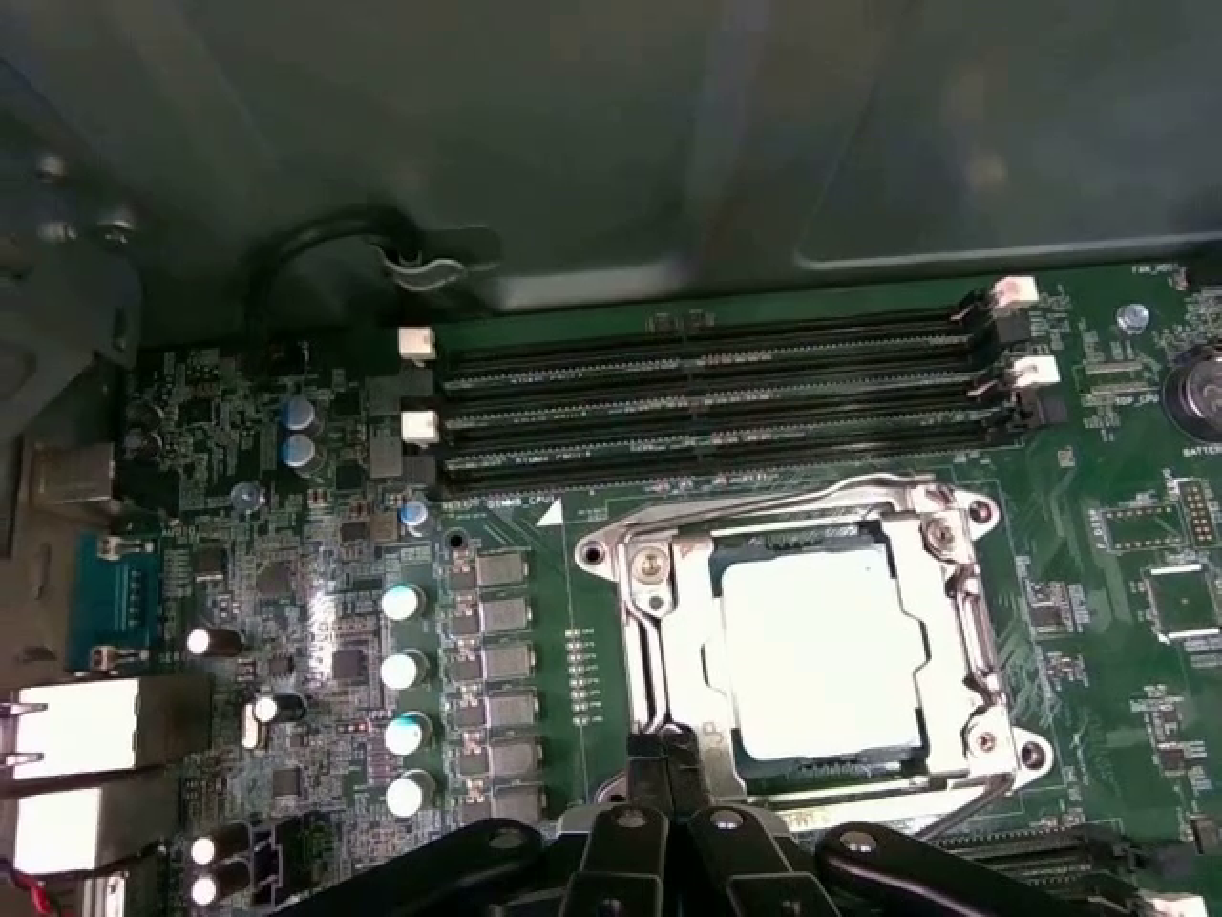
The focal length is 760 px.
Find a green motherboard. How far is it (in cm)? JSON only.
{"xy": [1100, 562], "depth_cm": 18.0}
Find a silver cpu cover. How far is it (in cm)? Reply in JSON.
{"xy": [812, 629], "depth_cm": 16.8}
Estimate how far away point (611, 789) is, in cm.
16.6
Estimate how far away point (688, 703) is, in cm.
16.6
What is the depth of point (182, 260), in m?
0.16
